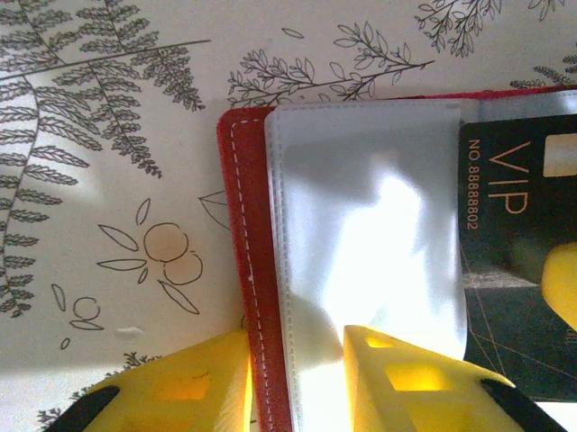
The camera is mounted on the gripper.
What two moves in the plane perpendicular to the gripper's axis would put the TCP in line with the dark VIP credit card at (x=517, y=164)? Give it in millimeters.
Move the gripper 58 mm right and 44 mm up.
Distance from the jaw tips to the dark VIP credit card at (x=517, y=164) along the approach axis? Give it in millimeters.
I'd say 19 mm.
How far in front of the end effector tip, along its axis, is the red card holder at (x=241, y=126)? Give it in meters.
Close to 0.014 m.
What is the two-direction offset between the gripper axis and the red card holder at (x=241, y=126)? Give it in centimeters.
The in-plane displacement from the gripper axis to the red card holder at (x=241, y=126) amounts to 1.4 cm left and 5.5 cm up.
